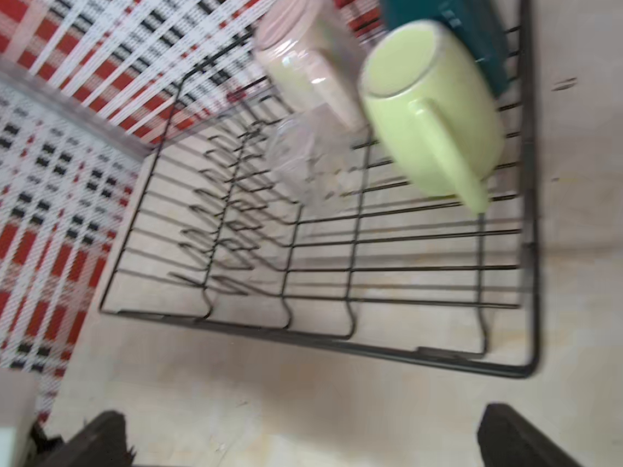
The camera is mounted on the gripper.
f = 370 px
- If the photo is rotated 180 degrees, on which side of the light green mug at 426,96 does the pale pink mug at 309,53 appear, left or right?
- Right
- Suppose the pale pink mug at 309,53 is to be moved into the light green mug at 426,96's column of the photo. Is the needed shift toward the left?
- No
